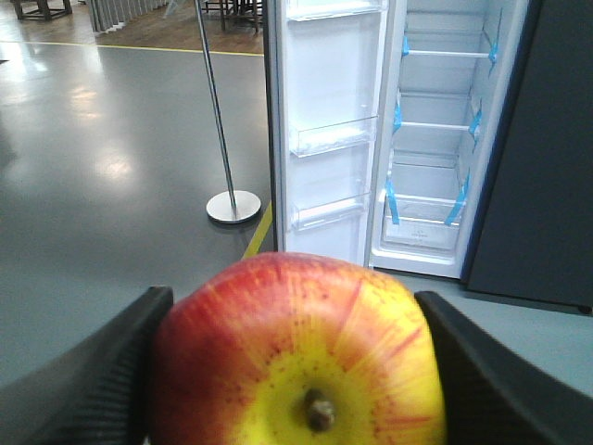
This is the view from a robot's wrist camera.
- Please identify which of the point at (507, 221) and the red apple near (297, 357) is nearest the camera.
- the red apple near (297, 357)
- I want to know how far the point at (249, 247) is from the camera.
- 207.5 centimetres
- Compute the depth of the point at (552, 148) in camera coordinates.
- 139.1 centimetres
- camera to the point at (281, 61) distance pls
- 120.9 centimetres
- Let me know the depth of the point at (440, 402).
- 9.2 centimetres
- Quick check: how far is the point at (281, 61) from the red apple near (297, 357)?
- 119.3 centimetres
